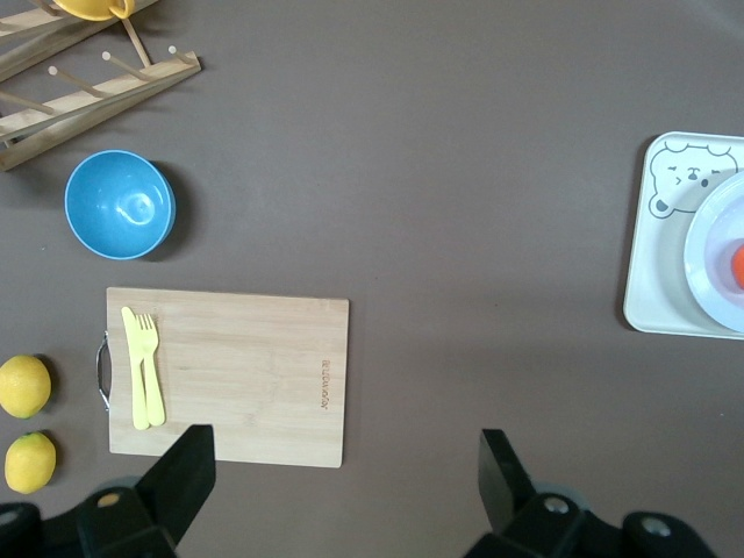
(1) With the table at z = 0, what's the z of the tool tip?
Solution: Approximately 45.5 cm.
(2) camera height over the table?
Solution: Approximately 61.2 cm.
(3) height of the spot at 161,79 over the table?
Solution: Approximately 2.5 cm.
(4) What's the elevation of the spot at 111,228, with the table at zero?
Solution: Approximately 2.5 cm.
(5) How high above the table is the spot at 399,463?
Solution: Approximately 0.0 cm.
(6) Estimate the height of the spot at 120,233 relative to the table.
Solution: Approximately 2.4 cm.
